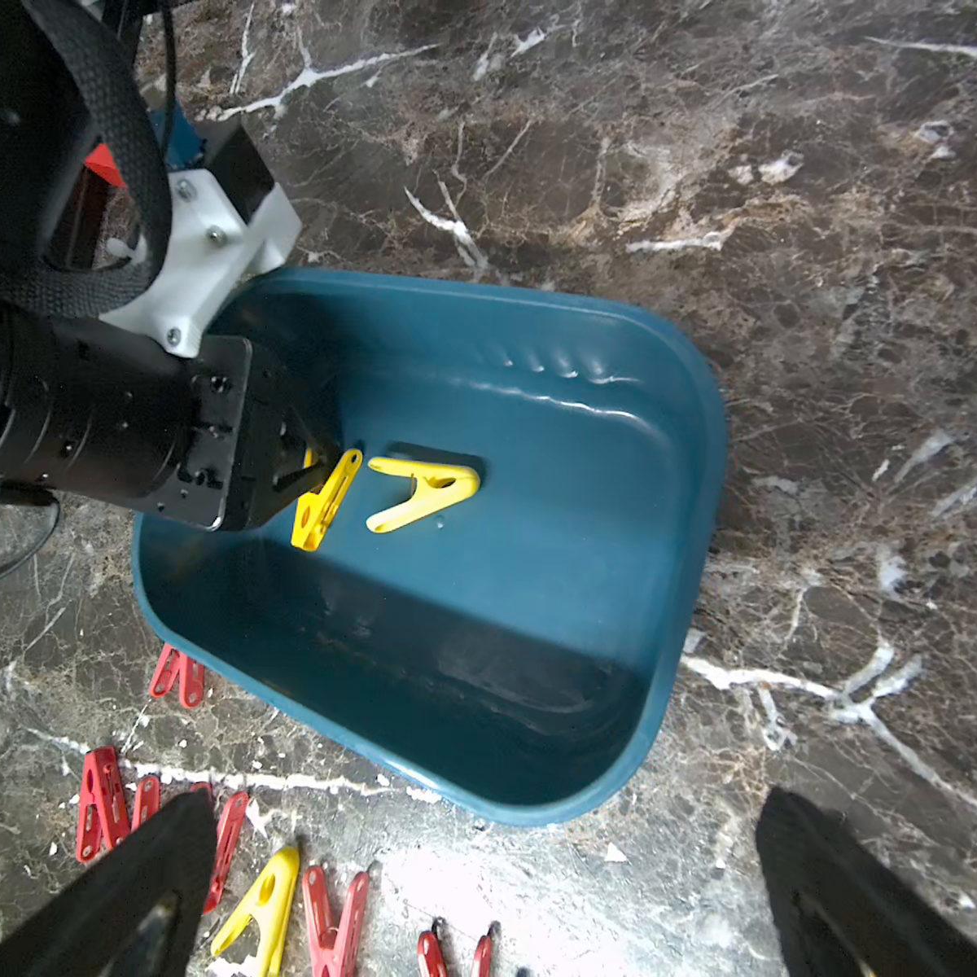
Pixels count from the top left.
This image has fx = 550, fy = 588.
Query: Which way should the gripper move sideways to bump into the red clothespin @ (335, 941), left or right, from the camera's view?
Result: left
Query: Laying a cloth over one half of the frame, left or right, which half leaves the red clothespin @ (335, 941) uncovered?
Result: right
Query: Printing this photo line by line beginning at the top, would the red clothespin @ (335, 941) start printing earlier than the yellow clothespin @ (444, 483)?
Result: no
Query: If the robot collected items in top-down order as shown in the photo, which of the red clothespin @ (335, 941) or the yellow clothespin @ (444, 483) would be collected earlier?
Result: the yellow clothespin
